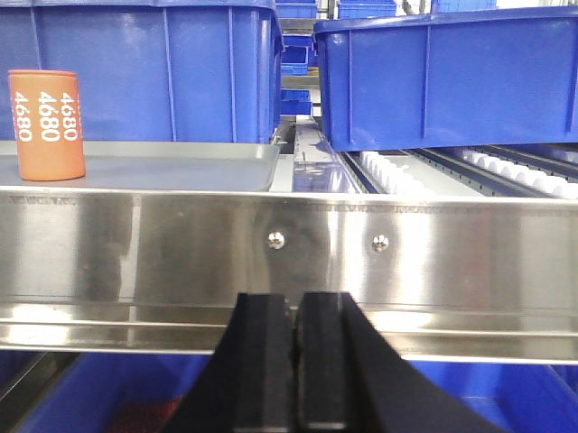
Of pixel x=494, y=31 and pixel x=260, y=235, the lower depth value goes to pixel x=260, y=235.
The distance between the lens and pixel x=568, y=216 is 241 millimeters.
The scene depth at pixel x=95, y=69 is 475 millimeters.
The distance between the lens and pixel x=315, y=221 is 240 millimeters.
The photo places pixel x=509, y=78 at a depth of 605 millimeters.
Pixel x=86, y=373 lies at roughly 749 millimeters from the camera.
